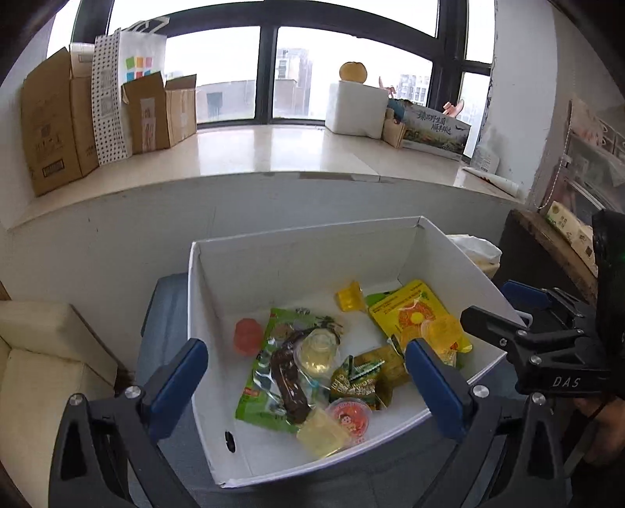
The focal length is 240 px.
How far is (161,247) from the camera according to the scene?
37.3 cm

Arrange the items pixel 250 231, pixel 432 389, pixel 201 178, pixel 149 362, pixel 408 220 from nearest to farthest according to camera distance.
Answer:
1. pixel 432 389
2. pixel 149 362
3. pixel 408 220
4. pixel 201 178
5. pixel 250 231

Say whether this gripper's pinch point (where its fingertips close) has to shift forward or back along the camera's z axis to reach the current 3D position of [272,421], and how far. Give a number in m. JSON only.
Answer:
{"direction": "forward", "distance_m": 0.060}

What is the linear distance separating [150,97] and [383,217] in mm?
613

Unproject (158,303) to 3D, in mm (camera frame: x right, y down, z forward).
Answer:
(-219, 48, 299)

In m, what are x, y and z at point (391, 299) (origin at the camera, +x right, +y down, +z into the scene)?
(0.110, 0.038, 0.303)

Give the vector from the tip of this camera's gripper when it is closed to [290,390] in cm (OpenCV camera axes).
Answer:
(-1.6, 7.6, 7.3)

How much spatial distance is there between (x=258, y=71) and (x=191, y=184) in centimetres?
61.2

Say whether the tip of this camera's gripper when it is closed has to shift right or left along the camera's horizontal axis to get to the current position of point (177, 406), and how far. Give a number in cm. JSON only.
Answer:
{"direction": "left", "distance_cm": 5.1}

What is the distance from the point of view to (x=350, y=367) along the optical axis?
22.4 centimetres

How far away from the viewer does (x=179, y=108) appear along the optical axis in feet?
1.54

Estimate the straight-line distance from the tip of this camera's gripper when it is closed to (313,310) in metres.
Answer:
0.18

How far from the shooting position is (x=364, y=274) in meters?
0.32

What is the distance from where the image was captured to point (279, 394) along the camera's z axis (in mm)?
204

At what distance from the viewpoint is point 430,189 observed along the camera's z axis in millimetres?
408

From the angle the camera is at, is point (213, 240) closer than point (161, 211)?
Yes

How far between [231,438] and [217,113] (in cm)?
92.8

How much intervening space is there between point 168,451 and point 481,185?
2.604 feet

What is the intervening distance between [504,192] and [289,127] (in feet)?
2.34

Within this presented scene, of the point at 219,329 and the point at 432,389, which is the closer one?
the point at 432,389

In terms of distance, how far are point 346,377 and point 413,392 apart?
0.09 meters

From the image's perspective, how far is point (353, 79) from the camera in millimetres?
561

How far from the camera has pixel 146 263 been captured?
0.38 m

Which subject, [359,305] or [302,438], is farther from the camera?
[359,305]

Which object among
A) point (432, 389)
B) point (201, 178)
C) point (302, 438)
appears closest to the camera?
point (432, 389)

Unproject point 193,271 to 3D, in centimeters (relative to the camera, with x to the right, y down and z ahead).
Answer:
(-9.8, 0.1, 18.9)

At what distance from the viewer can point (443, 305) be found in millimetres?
279
